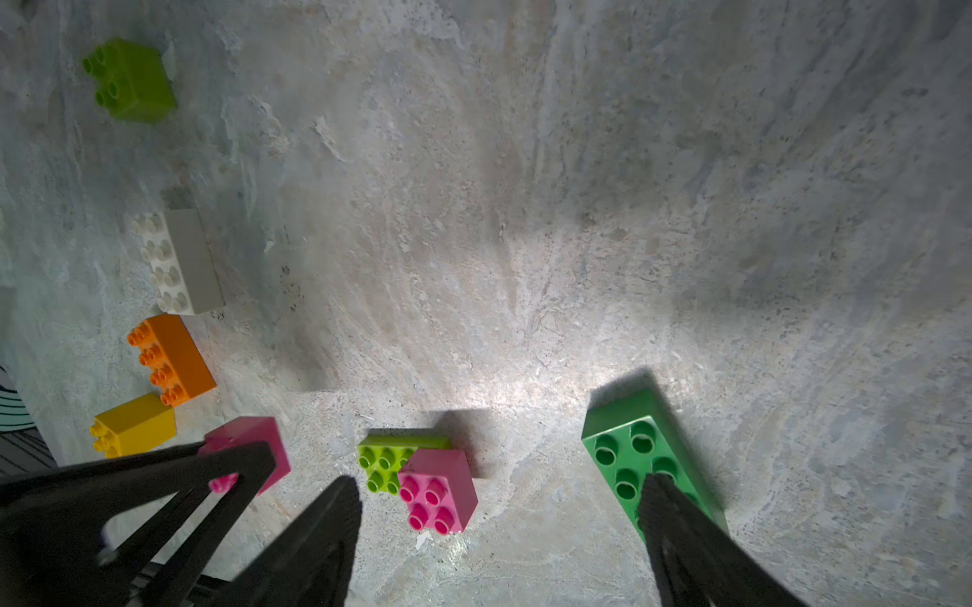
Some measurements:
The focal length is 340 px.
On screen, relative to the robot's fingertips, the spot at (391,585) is lower.
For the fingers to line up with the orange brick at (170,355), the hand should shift 24.2 cm to the left.
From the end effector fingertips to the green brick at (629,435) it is 6.8 cm.
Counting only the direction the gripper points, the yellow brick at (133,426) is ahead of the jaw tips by 14.5 cm.
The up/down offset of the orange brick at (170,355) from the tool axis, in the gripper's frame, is 6.0 cm down.
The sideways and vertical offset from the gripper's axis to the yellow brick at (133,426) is 30.2 cm to the left and 12.7 cm down.
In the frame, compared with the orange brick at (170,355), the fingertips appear lower.
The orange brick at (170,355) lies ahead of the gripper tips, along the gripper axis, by 14.4 cm.
